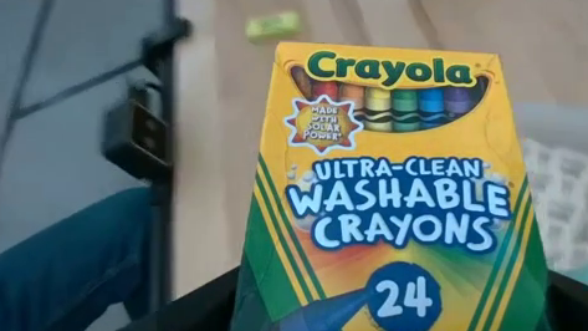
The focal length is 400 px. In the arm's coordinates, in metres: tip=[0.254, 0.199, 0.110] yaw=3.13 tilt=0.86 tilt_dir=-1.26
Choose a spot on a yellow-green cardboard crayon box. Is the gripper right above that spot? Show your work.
Yellow-green cardboard crayon box: pixel (390, 213)
Where the gripper would land: (385, 276)
Gap right in the picture ≈ 0.009 m
Gap up in the picture ≈ 0.007 m
Picture right, in the arm's axes = (cos(yaw), sin(yaw)) = (cos(3.13), sin(3.13)) = (-1.000, 0.012)
Picture up, in the arm's axes = (-sin(yaw), cos(yaw)) = (-0.012, -1.000)
Move = gap right * picture right + gap up * picture up = 0.009 * (-1.000, 0.012) + 0.007 * (-0.012, -1.000) = (-0.009, -0.007) m
New position = tip + move = (0.254, 0.199) + (-0.009, -0.007) = (0.245, 0.192) m
Length of the move = sqrt((-0.009)^2 + (-0.007)^2) = 0.011 m
Lined up (within 0.02 m)? 0.011 < 0.02, so yes
